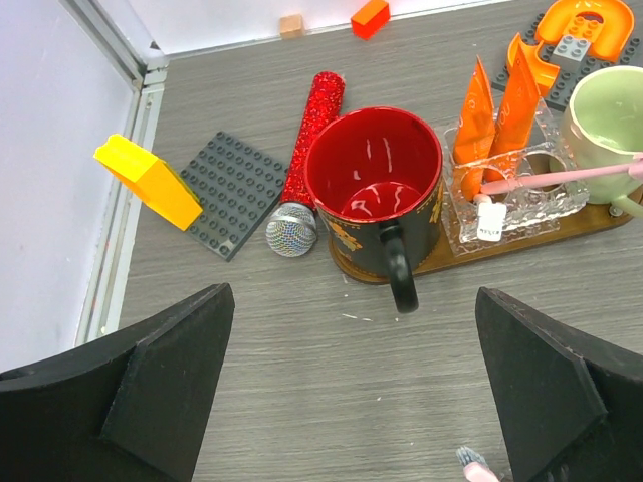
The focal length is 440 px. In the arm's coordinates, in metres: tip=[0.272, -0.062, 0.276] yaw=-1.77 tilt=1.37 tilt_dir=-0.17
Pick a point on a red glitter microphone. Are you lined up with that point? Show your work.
Red glitter microphone: at (290, 228)
Spot straight below the gripper: (398, 404)
Gap right in the image ≈ -0.093 m
Gap up in the image ≈ 0.156 m
Image right, in the arm's axes = (cos(yaw), sin(yaw)) = (cos(-1.77), sin(-1.77)) = (-0.198, -0.980)
Image up, in the arm's axes = (-sin(yaw), cos(yaw)) = (0.980, -0.198)
Move = gap right · image right + gap up · image up = -0.093 · (-0.198, -0.980) + 0.156 · (0.980, -0.198) = (0.171, 0.060) m
Goal = tip + move = (0.272, -0.062) + (0.171, 0.060) = (0.443, -0.002) m
Length of the move = √(0.171² + 0.060²) = 0.181 m
Lined up (within 0.02 m)? 0.181 ≥ 0.02, so no
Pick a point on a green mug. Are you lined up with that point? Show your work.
Green mug: at (628, 112)
Spot straight below the gripper: (398, 404)
Gap right in the image ≈ 0.219 m
Gap up in the image ≈ 0.224 m
Image right, in the arm's axes = (cos(yaw), sin(yaw)) = (cos(-1.77), sin(-1.77)) = (-0.198, -0.980)
Image up, in the arm's axes = (-sin(yaw), cos(yaw)) = (0.980, -0.198)
Move = gap right · image right + gap up · image up = 0.219 · (-0.198, -0.980) + 0.224 · (0.980, -0.198) = (0.176, -0.259) m
Goal = tip + move = (0.272, -0.062) + (0.176, -0.259) = (0.448, -0.321) m
Length of the move = √(0.176² + (-0.259)²) = 0.313 m
Lined up (within 0.02 m)? 0.313 ≥ 0.02, so no
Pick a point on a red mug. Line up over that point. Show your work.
Red mug: at (374, 183)
Spot straight below the gripper: (398, 404)
Gap right in the image ≈ -0.010 m
Gap up in the image ≈ 0.195 m
Image right, in the arm's axes = (cos(yaw), sin(yaw)) = (cos(-1.77), sin(-1.77)) = (-0.198, -0.980)
Image up, in the arm's axes = (-sin(yaw), cos(yaw)) = (0.980, -0.198)
Move = gap right · image right + gap up · image up = -0.010 · (-0.198, -0.980) + 0.195 · (0.980, -0.198) = (0.193, -0.029) m
Goal = tip + move = (0.272, -0.062) + (0.193, -0.029) = (0.465, -0.091) m
Length of the move = √(0.193² + (-0.029)²) = 0.195 m
Lined up to begin with (within 0.02 m)? 0.195 ≥ 0.02, so no
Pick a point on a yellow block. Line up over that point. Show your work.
Yellow block: at (140, 170)
Spot straight below the gripper: (398, 404)
Gap right in the image ≈ -0.222 m
Gap up in the image ≈ 0.195 m
Image right, in the arm's axes = (cos(yaw), sin(yaw)) = (cos(-1.77), sin(-1.77)) = (-0.198, -0.980)
Image up, in the arm's axes = (-sin(yaw), cos(yaw)) = (0.980, -0.198)
Move = gap right · image right + gap up · image up = -0.222 · (-0.198, -0.980) + 0.195 · (0.980, -0.198) = (0.235, 0.179) m
Goal = tip + move = (0.272, -0.062) + (0.235, 0.179) = (0.507, 0.117) m
Length of the move = √(0.235² + 0.179²) = 0.295 m
Lined up to begin with (within 0.02 m)? 0.295 ≥ 0.02, so no
